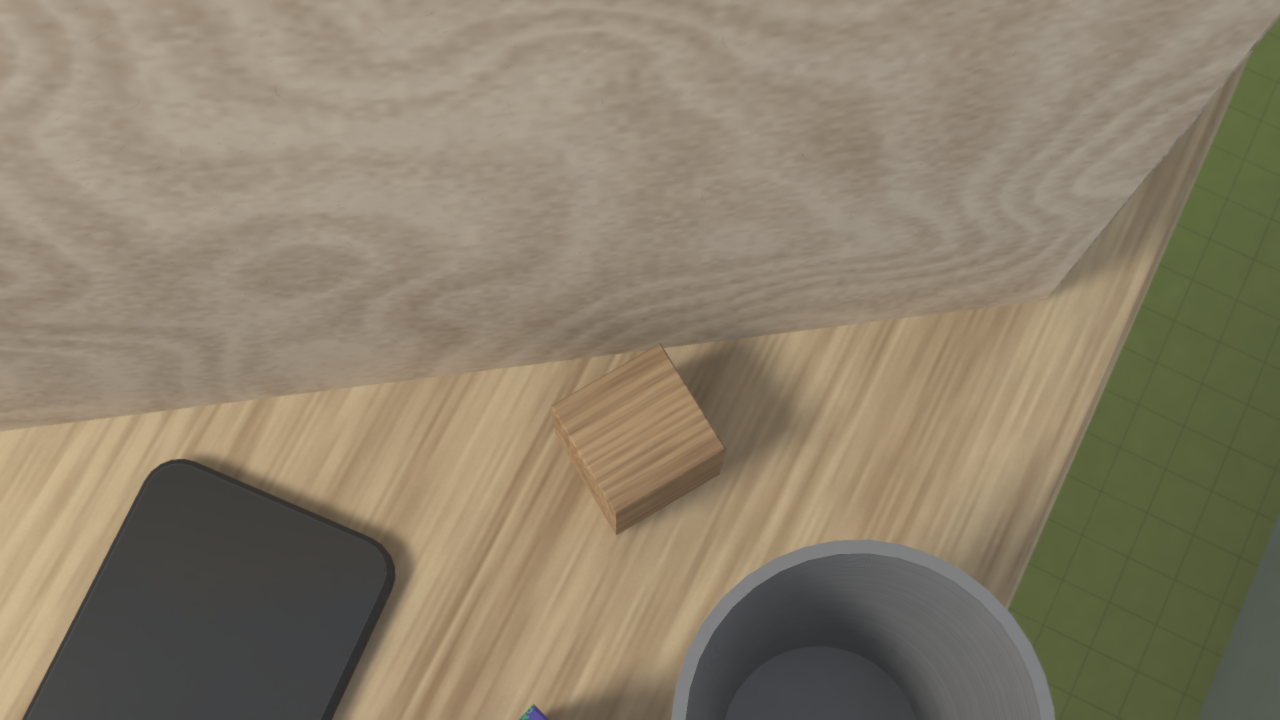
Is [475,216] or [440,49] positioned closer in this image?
[440,49]

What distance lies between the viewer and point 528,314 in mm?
420

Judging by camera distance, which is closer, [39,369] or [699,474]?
[39,369]

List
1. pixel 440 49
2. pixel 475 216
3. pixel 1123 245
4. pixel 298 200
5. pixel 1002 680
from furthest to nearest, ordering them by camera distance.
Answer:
pixel 1123 245 → pixel 1002 680 → pixel 475 216 → pixel 298 200 → pixel 440 49

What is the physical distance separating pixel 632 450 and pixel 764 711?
0.076m

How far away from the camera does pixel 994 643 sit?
37.4 cm

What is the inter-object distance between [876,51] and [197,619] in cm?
24.2

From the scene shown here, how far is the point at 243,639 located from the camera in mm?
437

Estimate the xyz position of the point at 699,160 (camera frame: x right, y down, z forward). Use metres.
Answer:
(0.012, -0.039, 0.336)

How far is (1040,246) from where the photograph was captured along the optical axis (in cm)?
42.3

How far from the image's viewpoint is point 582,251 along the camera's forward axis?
1.246 ft

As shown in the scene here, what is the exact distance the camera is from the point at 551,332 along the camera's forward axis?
438 millimetres

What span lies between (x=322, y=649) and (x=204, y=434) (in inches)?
2.71

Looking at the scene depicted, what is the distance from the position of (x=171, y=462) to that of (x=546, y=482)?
9.9cm

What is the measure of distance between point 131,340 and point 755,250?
0.482 ft

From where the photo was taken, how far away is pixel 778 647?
0.434m

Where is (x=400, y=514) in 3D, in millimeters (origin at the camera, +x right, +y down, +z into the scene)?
(-64, 41, 454)

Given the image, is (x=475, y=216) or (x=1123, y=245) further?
(x=1123, y=245)

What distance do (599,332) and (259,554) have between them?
0.346ft

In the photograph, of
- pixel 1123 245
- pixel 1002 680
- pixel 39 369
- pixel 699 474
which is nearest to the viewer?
pixel 1002 680

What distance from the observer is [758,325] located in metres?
0.458

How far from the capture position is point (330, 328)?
410 mm

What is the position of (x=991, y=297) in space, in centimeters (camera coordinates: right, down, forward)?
(9.5, -1.7, 46.2)
